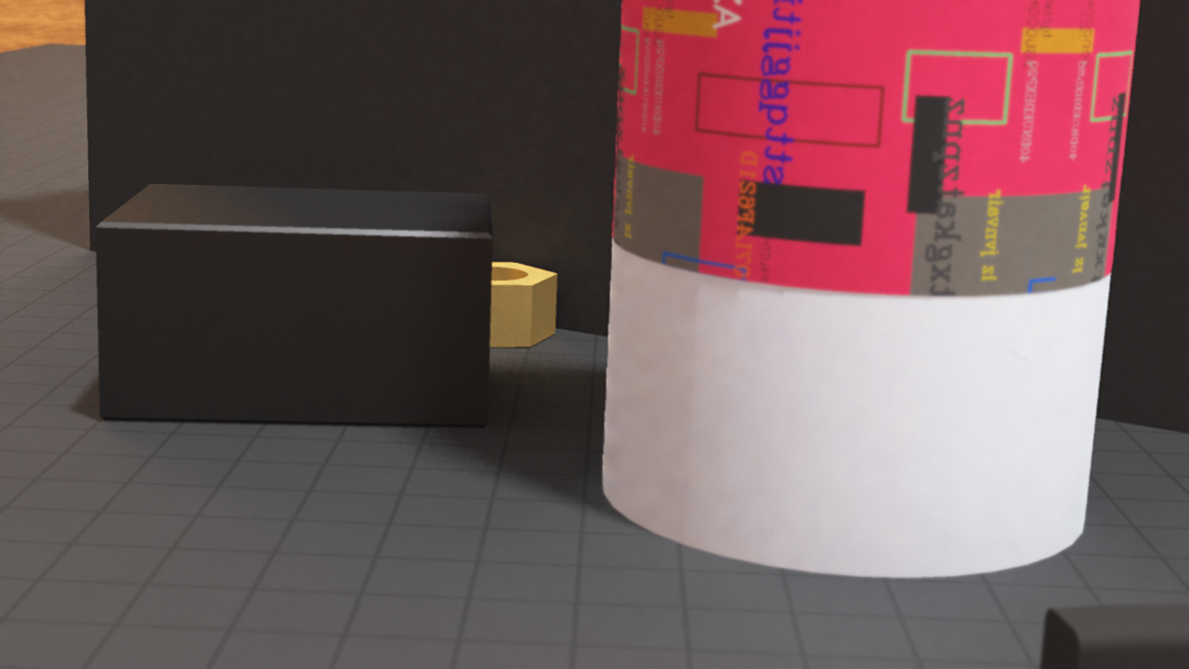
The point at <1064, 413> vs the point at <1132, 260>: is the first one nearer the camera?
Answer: Yep.
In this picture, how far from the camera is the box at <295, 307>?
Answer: 305mm.
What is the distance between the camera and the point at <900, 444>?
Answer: 242mm.
